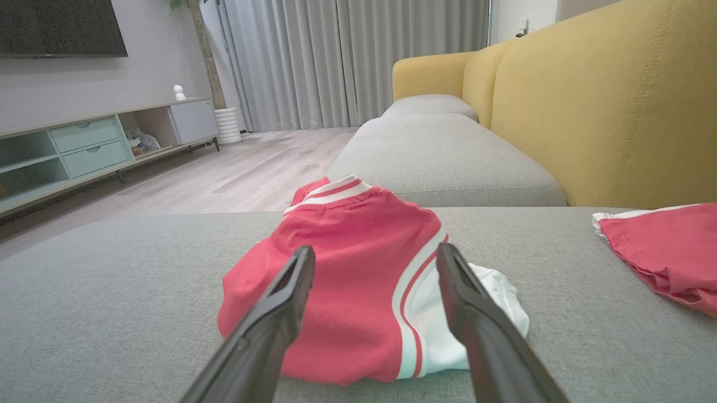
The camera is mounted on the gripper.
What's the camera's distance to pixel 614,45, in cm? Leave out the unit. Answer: 51.6
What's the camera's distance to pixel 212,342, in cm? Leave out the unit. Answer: 22.9
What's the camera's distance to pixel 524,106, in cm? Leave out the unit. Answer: 97.6
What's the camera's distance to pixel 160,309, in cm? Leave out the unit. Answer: 27.2
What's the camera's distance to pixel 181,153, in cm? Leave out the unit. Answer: 316.2
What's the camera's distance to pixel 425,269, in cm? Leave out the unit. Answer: 22.1
